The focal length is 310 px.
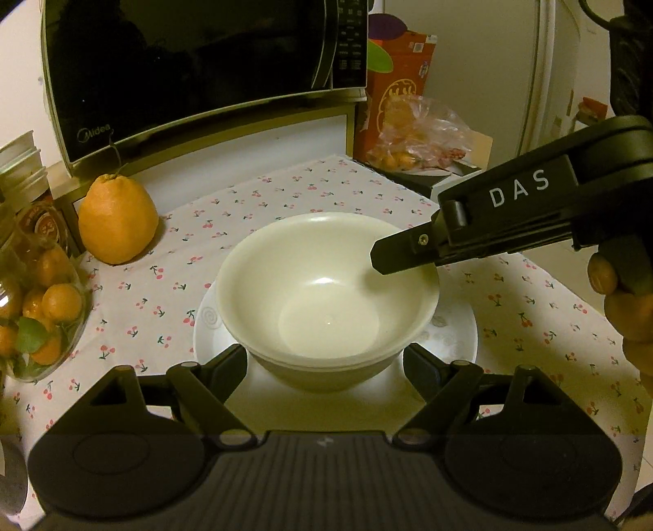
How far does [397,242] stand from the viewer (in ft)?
0.47

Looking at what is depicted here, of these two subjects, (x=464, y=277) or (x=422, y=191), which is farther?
(x=422, y=191)

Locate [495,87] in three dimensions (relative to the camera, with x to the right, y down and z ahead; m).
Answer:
(0.413, -0.459, 0.538)

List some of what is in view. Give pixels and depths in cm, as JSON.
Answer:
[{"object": "plate", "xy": [453, 331], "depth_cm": 17.8}, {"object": "microwave", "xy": [183, 69], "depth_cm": 24.5}, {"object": "stacked bowls", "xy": [326, 302], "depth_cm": 18.4}]

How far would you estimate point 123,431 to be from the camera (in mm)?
53

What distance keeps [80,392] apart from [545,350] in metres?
0.37

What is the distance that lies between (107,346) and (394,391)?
0.725 feet

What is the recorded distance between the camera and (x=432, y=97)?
2.221 ft

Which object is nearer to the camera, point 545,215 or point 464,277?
point 545,215

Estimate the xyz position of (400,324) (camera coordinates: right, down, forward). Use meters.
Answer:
(0.040, 0.024, 0.154)

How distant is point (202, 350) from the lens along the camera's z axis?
16.2 centimetres

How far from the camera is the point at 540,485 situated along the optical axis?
0.115 ft

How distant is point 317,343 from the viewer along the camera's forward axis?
0.17m

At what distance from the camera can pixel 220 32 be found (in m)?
0.24

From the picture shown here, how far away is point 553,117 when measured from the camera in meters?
0.55

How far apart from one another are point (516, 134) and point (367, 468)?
79.7cm

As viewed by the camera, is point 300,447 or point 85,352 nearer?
point 300,447

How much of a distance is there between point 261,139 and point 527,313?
406 mm
